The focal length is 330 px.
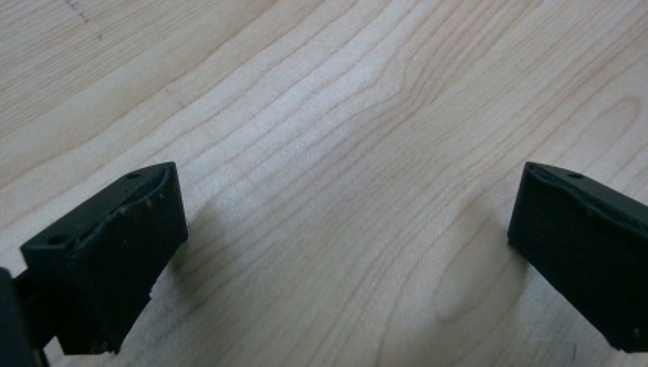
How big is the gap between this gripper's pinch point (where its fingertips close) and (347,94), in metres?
0.032

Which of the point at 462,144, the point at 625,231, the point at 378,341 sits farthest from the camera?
the point at 462,144

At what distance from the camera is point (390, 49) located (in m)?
0.119

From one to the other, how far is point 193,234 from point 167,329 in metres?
0.025

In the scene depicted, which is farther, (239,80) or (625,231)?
(239,80)

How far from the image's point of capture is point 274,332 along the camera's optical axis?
8.4cm

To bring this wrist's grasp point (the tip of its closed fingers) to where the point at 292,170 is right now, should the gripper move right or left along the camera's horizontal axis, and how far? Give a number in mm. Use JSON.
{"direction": "left", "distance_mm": 19}

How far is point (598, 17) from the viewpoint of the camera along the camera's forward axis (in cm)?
12.6

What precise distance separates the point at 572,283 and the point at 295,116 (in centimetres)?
8.5

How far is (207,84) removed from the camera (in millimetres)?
113

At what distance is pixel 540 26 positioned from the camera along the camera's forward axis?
124mm

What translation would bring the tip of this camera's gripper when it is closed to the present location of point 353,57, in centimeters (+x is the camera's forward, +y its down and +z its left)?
(0.7, -4.7, -0.1)

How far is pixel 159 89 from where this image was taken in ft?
0.370

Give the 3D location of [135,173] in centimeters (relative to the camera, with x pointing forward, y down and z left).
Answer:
(7.7, -0.2, 4.4)

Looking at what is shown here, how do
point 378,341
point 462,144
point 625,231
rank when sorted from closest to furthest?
1. point 625,231
2. point 378,341
3. point 462,144

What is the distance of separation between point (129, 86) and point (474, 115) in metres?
0.117

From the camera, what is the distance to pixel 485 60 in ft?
0.386

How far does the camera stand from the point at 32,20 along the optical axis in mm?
125

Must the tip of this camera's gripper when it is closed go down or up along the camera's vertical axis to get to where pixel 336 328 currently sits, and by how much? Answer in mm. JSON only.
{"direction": "down", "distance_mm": 35}

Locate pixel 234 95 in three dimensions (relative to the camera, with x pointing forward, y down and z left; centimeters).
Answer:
(11.2, -3.0, 3.0)

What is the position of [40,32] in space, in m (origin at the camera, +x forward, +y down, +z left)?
(0.122, -0.056, 0.105)

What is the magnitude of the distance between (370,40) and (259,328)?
0.102 m

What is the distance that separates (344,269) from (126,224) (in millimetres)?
54

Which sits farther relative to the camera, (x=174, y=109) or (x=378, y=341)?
(x=174, y=109)

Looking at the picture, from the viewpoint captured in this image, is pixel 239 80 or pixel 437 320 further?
pixel 239 80

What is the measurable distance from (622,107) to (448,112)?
0.059 metres

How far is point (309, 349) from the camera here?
83 millimetres
